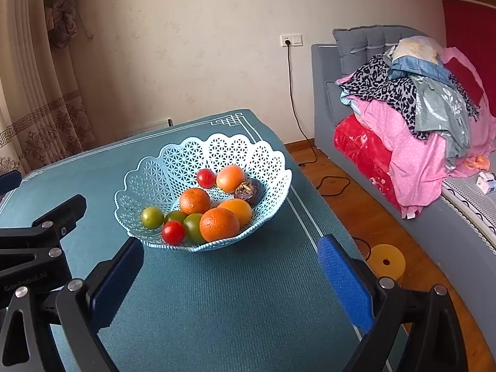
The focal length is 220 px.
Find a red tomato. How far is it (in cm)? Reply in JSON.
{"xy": [174, 232], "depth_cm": 22.1}
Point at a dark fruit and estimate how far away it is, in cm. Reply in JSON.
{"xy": [251, 191], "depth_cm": 26.8}
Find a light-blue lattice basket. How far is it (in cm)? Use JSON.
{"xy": [158, 182], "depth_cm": 31.9}
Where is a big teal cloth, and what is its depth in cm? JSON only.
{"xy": [249, 317], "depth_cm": 17.0}
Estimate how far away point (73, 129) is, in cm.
101.1
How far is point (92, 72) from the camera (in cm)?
117.7
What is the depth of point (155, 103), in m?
1.41
